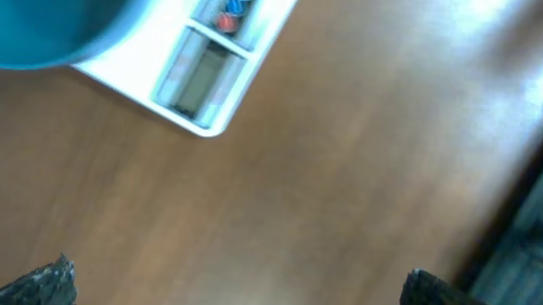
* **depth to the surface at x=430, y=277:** 9.1 cm
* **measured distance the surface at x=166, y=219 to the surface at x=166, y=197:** 2.0 cm
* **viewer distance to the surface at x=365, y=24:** 31.2 cm
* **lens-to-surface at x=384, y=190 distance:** 32.2 cm
